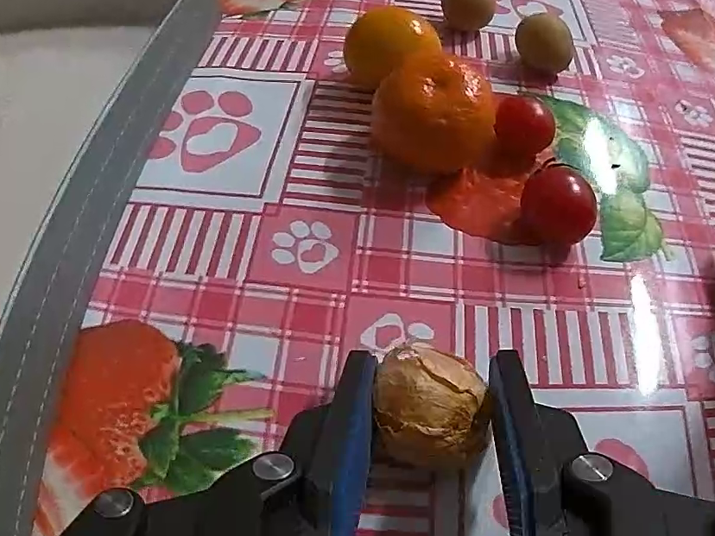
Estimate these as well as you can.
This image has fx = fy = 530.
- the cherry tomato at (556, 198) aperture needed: 2.5 cm.
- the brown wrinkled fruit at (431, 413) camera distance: 10.3 cm.
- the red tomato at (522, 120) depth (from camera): 17.6 cm.
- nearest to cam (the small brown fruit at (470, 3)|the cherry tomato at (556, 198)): The cherry tomato.
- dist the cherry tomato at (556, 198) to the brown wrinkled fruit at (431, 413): 7.8 cm.
